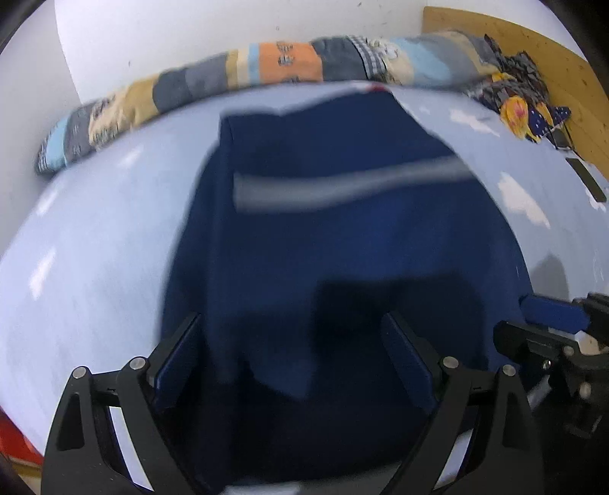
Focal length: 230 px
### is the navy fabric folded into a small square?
no, it's spread out

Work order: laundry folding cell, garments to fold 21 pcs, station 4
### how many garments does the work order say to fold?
21 pcs

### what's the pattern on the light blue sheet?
scattered white cloud-like shapes

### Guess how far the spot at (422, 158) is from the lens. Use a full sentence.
Relative to the camera, the spot at (422, 158) sits at a depth of 14.9 centimetres.

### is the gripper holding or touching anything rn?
It looks to be at the near edge of the navy fabric, but I can't tell whether it's gripping it.

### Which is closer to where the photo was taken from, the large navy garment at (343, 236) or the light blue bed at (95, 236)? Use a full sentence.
For the large navy garment at (343, 236) versus the light blue bed at (95, 236), closer to the camera is the large navy garment.

